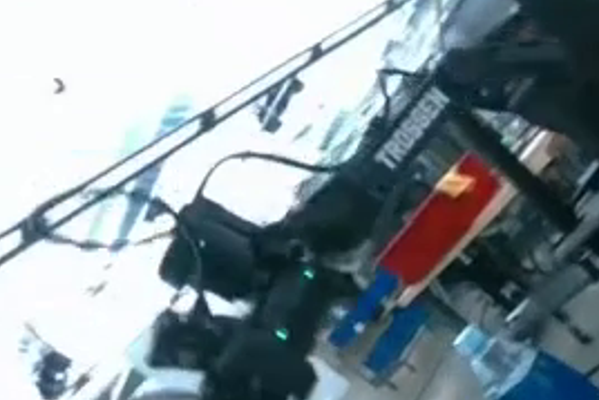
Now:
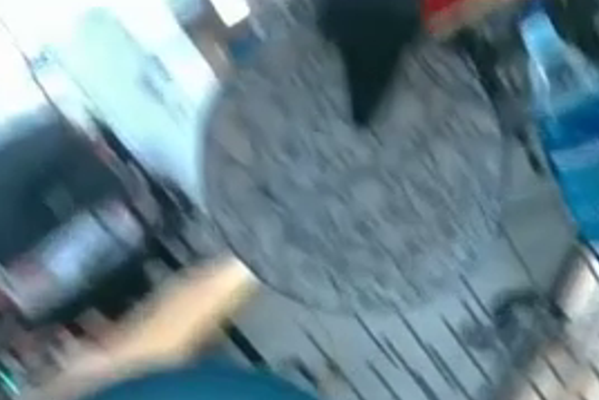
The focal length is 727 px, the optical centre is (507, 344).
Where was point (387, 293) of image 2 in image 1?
out of view
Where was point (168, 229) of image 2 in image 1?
out of view
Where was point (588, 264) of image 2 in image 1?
out of view
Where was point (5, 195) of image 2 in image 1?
out of view
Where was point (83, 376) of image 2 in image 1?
out of view
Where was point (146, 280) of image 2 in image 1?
out of view
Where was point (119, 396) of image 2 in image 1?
out of view
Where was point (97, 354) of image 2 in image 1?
out of view
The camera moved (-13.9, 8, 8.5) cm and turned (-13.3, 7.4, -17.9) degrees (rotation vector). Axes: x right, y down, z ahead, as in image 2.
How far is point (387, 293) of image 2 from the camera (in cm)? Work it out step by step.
Match in image 1: out of view, so can't triangulate
Estimated depth ≈ 56.4 cm
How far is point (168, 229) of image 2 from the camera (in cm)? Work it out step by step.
Match in image 1: out of view, so can't triangulate
Estimated depth ≈ 292.4 cm
